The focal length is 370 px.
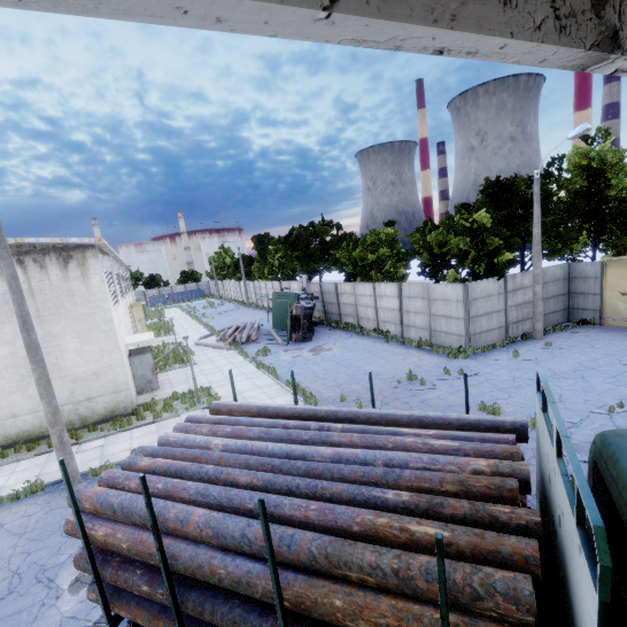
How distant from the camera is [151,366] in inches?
792

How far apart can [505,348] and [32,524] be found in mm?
21136

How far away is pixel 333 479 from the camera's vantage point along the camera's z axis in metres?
4.34

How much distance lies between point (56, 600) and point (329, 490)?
7.48 metres

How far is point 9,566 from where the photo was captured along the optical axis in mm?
8342

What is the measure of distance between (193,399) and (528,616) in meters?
16.5

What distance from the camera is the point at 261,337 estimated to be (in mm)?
31820

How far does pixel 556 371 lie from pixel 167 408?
57.7 ft

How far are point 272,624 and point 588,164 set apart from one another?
97.7 ft

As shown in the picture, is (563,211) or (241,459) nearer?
(241,459)

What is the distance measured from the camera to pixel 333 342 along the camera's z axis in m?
26.3

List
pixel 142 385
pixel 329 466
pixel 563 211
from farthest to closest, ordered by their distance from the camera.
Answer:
pixel 563 211, pixel 142 385, pixel 329 466

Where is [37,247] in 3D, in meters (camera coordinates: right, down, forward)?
(-11.36, -2.65, 15.17)

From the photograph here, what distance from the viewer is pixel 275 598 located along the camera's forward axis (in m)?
3.19

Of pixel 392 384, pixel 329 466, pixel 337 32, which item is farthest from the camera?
pixel 392 384

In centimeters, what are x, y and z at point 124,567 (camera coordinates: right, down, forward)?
(-241, 326, 448)

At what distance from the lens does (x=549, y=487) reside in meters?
3.96

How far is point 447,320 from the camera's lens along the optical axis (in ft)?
68.8

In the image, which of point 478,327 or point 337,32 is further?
point 478,327

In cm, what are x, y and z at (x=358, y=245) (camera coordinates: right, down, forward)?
(411, -608, 3397)

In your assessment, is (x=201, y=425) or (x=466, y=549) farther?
(x=201, y=425)

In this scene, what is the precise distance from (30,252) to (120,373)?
6149mm

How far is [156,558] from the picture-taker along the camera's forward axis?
3956mm
